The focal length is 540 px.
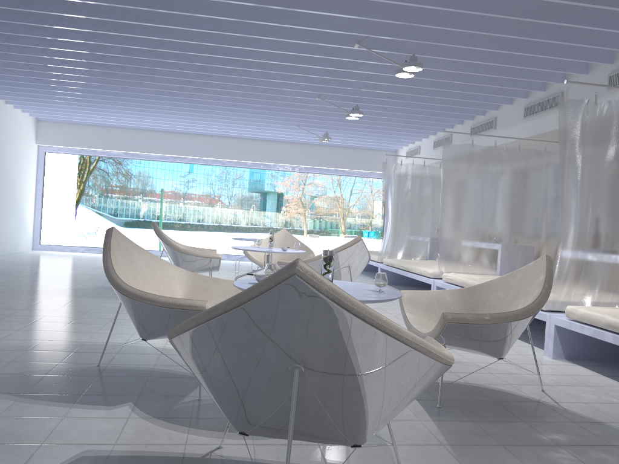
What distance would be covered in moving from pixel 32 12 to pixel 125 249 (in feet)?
10.2

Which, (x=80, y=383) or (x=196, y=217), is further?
(x=196, y=217)

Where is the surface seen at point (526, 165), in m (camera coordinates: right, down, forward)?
(2.49, -0.77, 6.15)

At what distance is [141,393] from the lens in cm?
251

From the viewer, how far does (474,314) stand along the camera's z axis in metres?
2.50

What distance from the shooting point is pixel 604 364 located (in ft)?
12.3

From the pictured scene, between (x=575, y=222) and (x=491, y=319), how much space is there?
1770 millimetres

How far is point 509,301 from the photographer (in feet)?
9.86

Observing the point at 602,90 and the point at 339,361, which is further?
the point at 602,90

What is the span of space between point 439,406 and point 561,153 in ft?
7.35

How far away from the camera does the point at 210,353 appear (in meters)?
1.45

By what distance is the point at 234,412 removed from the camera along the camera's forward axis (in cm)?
154

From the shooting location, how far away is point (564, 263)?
3.85 metres

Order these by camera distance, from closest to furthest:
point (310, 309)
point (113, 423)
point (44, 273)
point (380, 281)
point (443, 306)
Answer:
point (310, 309) < point (113, 423) < point (380, 281) < point (443, 306) < point (44, 273)

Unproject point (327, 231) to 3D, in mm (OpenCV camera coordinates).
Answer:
(438, -7, 12726)

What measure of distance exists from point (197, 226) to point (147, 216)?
113cm

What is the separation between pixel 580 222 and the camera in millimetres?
3803

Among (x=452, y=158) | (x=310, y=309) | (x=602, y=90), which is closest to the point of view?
(x=310, y=309)

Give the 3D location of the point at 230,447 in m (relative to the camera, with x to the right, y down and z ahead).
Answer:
(-0.29, 0.80, 1.97)

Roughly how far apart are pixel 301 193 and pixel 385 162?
4630mm

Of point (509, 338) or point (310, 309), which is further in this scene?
point (509, 338)

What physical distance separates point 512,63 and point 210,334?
15.2 ft

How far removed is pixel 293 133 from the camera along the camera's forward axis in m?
9.68
